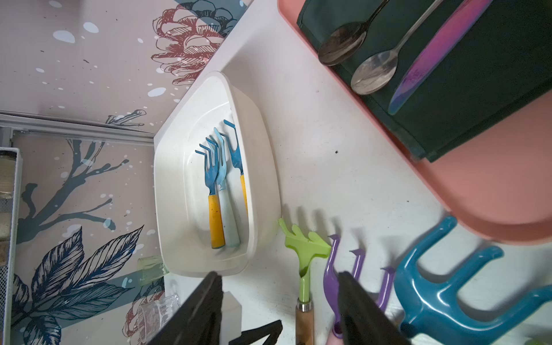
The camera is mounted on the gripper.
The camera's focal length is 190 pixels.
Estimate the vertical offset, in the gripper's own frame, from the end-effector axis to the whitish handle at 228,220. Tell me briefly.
Shift 6.6in down.
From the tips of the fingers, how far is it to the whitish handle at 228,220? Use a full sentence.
The gap from the gripper tips to the whitish handle at 228,220 is around 12.2in.
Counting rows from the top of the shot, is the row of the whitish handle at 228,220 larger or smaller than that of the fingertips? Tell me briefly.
The row number is smaller for the whitish handle at 228,220.
